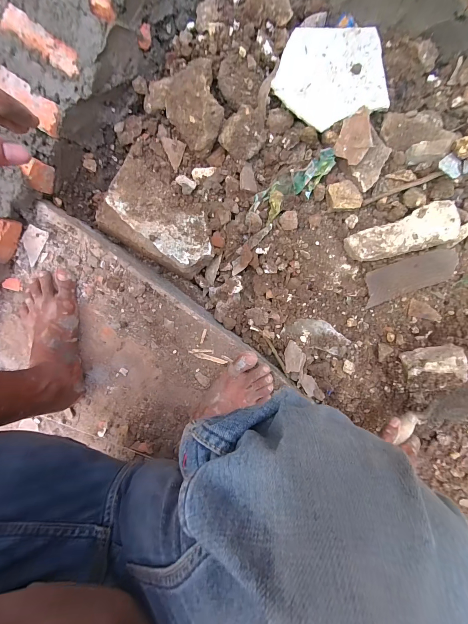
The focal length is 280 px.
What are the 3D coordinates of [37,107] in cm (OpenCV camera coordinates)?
(-27.3, -28.5, 39.1)

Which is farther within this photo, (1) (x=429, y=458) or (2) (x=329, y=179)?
(1) (x=429, y=458)

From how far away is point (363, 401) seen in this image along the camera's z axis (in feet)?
1.748

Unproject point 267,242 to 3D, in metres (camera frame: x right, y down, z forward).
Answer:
(0.058, -0.121, 0.490)

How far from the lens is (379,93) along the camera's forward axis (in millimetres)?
439

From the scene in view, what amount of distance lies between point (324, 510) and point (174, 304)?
412 millimetres

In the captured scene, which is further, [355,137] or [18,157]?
[355,137]

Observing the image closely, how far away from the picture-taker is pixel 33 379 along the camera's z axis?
0.412m

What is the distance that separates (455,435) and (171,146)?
2.380 ft

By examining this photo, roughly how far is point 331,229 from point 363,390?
0.299 m

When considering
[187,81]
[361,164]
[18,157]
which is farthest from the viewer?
[361,164]

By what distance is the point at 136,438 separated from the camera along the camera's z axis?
21.37 inches

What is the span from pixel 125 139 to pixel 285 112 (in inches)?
10.52

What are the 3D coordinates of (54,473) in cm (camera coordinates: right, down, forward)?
(-18.4, 16.5, 28.8)

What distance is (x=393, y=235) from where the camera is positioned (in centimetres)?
43.7

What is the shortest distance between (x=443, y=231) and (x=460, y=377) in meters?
0.236

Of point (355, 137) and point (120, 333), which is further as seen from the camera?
point (120, 333)

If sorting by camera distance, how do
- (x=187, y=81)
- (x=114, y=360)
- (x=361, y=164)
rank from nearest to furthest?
(x=187, y=81) < (x=361, y=164) < (x=114, y=360)

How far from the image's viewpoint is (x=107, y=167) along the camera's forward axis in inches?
19.69

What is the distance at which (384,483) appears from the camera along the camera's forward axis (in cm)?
12.2

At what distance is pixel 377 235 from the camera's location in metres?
0.438

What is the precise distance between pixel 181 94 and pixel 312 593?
530 millimetres

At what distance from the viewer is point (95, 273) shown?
0.487m
